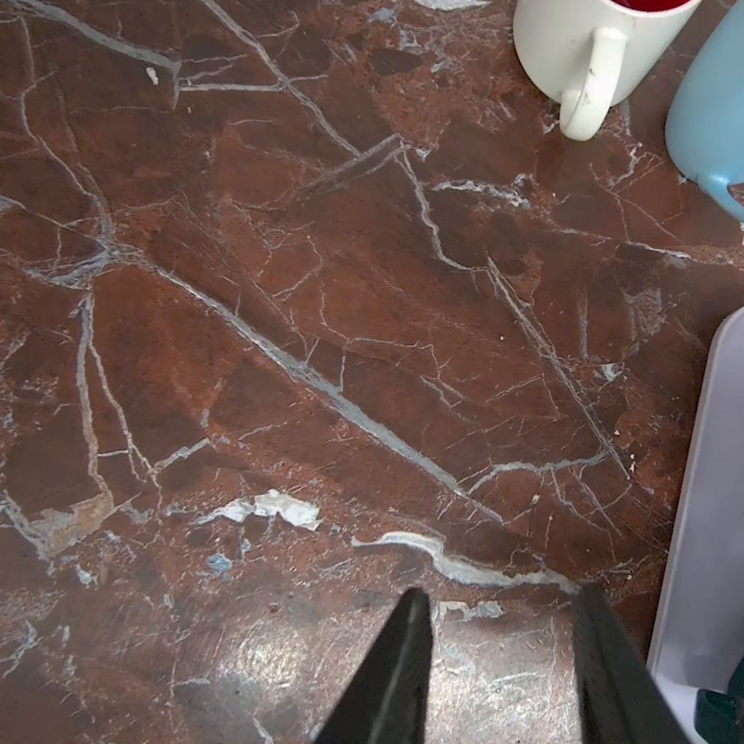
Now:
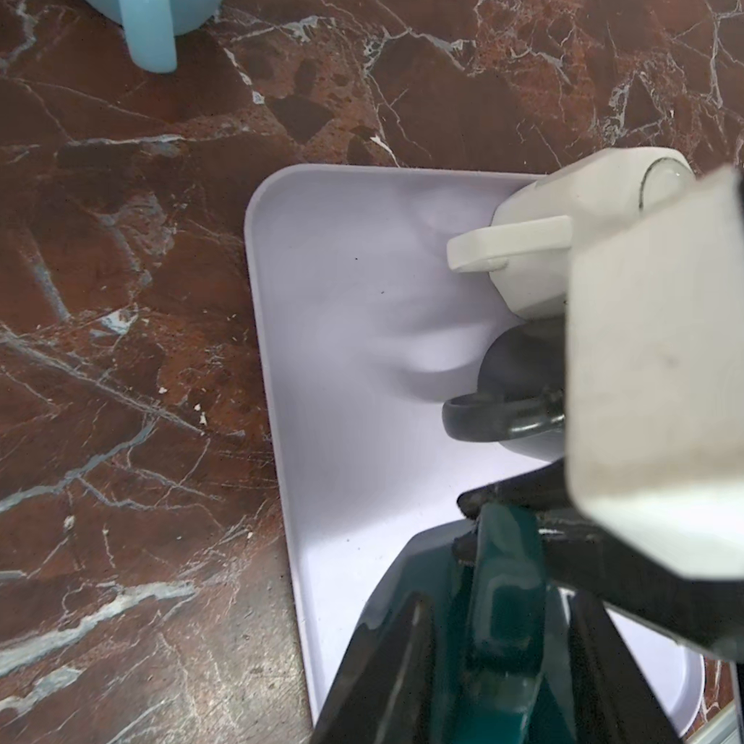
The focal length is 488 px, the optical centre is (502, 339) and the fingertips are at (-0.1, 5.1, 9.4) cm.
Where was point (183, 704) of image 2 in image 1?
[544, 685]
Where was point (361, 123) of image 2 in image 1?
out of view
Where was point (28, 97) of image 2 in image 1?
[616, 207]
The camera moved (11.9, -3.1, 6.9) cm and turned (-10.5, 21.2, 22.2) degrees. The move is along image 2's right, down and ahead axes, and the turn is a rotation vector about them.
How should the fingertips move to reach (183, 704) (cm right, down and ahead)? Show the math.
Match in image 1: (544, 685)
Lens distortion: small
Without the rotation = (544, 685) rotated by (10.5, -21.2, -22.2) degrees = (470, 561)
Shift in x = 470 - 183 = 287 px
Pixels from centre = 470 - 502 = -32 px
Depth = (focal length * move right - pixels from centre * move ahead) / shift = (488 * 11.9 - (-32) * 6.9) / 287 = (5807.2 - (-220.8)) / 287 = 6028 / 287 = 21.0 cm
Right of the camera ~ -13.8 cm
Down from the camera ~ 14.7 cm
Offset = (right, down, depth) - fingertips = (-13.8, 14.7, 21.0) - (-0.1, 5.1, 9.4) = (-13.7, 9.6, 11.6) cm
Would closing now pinch that exact spot? no
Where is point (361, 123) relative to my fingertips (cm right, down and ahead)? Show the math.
Match in image 1: out of view, so can't triangulate
Estimated depth ~ 27.4 cm
Right of the camera ~ -7.9 cm
Down from the camera ~ -11.4 cm
Offset = (right, down, depth) - fingertips = (-7.9, -11.4, 27.4) - (-0.1, 5.1, 9.4) = (-7.8, -16.5, 18.0) cm
Would closing now pinch that exact spot? no
